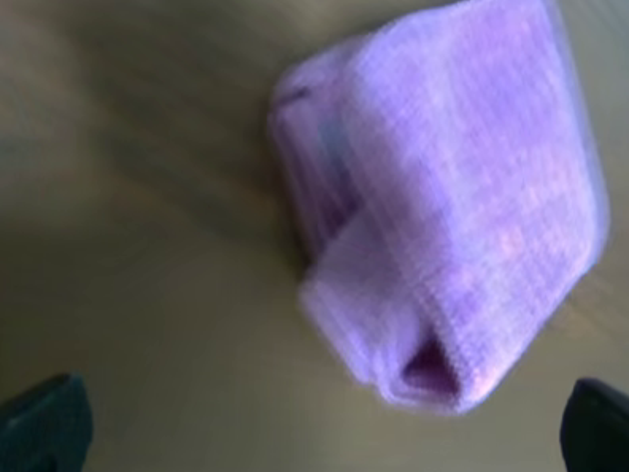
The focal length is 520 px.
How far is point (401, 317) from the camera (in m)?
0.161
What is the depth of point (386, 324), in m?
0.162
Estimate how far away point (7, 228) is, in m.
0.136
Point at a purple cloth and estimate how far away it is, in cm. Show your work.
Position in the image: (432, 134)
Edge pixels: (394, 22), (491, 390)
Size in pixels = sqrt((491 - 394)**2 + (390 - 22)**2) = 381 px
Physical size ~ 12.3 cm
Distance from the camera = focal length * physical size / size in pixels = 520 * 12.3 / 381 = 16.8 cm
